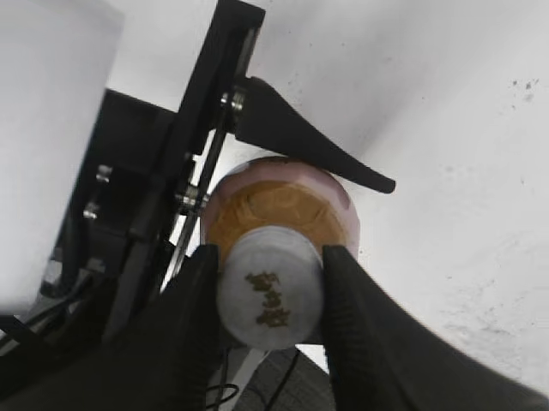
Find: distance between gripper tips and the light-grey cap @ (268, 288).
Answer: 17 millimeters
